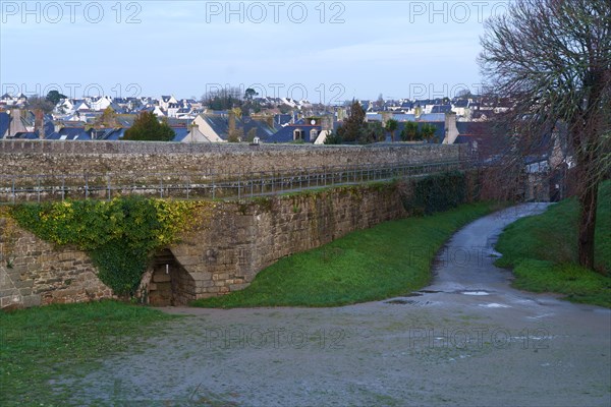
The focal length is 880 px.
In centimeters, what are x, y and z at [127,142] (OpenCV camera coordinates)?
(-661, -225, 3272)

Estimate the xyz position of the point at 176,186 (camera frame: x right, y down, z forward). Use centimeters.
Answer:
(-350, -46, 2389)

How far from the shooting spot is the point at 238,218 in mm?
23359

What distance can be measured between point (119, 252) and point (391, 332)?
22.9ft

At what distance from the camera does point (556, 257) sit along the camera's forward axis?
28719 millimetres

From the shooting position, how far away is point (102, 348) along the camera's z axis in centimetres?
1759

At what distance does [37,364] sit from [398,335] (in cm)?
785

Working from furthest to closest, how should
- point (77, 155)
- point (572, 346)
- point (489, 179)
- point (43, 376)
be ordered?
point (489, 179) > point (77, 155) > point (572, 346) > point (43, 376)

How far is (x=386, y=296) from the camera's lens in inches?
950

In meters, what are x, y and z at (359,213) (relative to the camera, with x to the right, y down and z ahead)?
(1.99, 0.35, 32.09)

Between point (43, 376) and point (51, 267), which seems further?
point (51, 267)

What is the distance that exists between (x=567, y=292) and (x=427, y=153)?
22.9 m

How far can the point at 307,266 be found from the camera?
25.4 m

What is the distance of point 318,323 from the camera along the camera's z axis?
20766 mm

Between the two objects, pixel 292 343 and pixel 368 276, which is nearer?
pixel 292 343

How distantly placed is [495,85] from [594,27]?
12.5 feet

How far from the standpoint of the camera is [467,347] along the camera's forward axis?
60.6 feet

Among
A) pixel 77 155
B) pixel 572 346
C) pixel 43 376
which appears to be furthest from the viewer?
pixel 77 155

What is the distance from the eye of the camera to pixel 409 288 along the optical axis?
25.4 m

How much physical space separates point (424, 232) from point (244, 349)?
1843 cm

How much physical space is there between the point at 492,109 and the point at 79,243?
15.0 meters

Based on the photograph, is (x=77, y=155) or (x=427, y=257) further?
(x=427, y=257)

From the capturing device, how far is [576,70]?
25.0 meters
